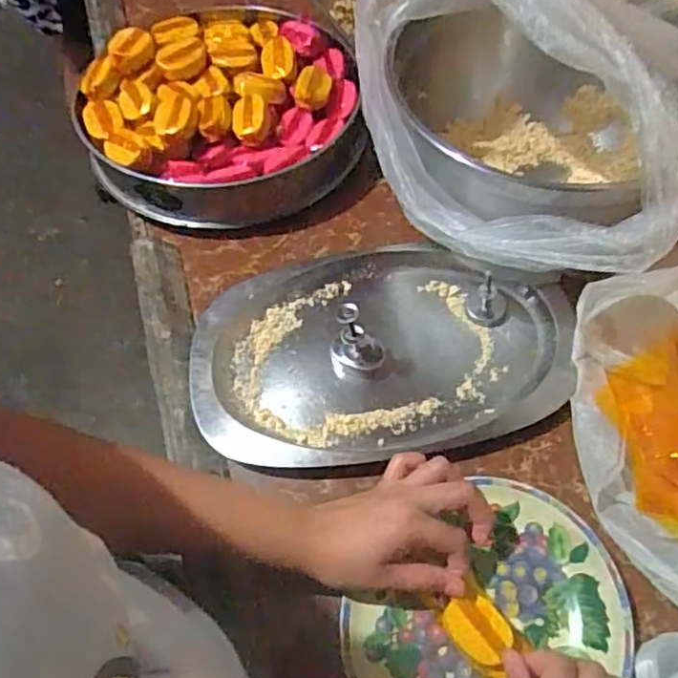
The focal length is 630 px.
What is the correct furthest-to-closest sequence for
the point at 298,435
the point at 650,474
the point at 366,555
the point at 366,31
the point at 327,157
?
1. the point at 327,157
2. the point at 366,31
3. the point at 298,435
4. the point at 650,474
5. the point at 366,555

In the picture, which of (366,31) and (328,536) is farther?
(366,31)

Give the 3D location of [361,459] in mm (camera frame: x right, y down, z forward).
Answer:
(21, 101, 525)

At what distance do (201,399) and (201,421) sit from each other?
0.021 meters

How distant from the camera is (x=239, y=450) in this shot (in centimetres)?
54.6

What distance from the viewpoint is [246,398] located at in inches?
23.18

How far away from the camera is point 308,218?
697 millimetres

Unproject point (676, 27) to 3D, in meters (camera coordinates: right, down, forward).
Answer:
(0.300, -0.277, 0.528)

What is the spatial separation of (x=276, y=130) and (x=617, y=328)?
1.375 feet

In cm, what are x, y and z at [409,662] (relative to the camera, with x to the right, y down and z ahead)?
(5.3, 23.7, 45.4)

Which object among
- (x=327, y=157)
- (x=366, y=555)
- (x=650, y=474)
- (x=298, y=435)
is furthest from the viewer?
(x=327, y=157)

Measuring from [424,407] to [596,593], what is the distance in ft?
0.682

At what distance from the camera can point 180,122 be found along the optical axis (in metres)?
0.681

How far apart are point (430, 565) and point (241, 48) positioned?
61.1 centimetres

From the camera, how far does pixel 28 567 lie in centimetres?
22.2

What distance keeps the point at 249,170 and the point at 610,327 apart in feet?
1.299

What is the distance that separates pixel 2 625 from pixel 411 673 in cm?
32.9

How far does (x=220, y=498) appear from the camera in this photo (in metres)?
0.458

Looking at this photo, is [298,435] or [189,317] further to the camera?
[189,317]

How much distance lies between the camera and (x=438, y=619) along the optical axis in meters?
0.469

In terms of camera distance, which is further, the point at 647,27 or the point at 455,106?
the point at 455,106

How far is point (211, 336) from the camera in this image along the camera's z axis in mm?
619

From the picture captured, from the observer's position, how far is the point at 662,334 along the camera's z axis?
0.522 metres
